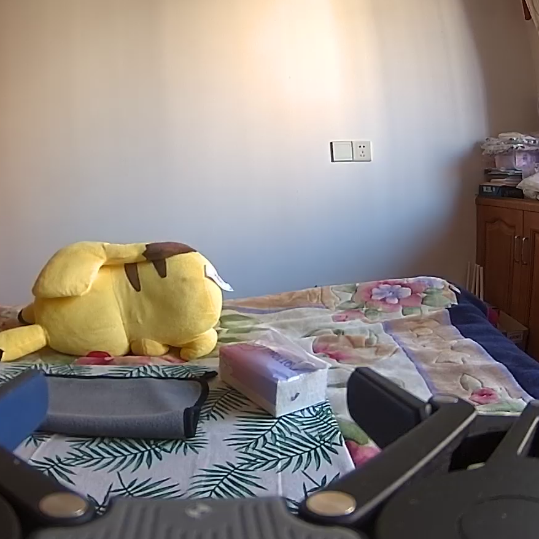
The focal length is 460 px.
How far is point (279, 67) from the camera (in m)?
1.710
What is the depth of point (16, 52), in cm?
178.4
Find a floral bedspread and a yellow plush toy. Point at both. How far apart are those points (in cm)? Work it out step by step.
Floral bedspread: pixel (393, 329), depth ~ 87.6 cm
Yellow plush toy: pixel (151, 298), depth ~ 84.9 cm
Offset across the image ~ 49.6 cm
Depth offset = 87.6 - 84.9 = 2.7 cm
Total distance = sqrt(offset across the image**2 + depth offset**2) = sqrt(49.6**2 + 2.7**2) = 49.7 cm
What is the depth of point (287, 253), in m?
1.844
